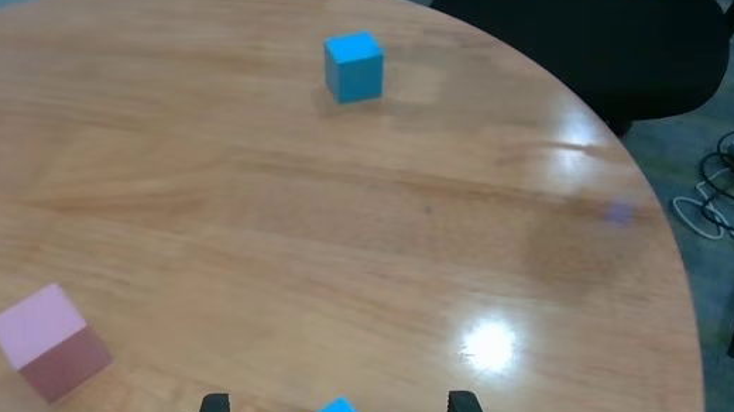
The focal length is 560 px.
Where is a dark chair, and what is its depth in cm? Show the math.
Position in the image: (593, 11)
Opposite edges: (431, 2), (728, 64)
Apparent size = sqrt((728 - 431)^2 + (64 - 2)^2) = 303 px
True size: about 53.0 cm
Depth = focal length * true size / apparent size = 560 * 53.0 / 303 = 98.0 cm
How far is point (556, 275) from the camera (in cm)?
26.0
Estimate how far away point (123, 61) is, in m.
0.408
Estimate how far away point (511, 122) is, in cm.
33.7
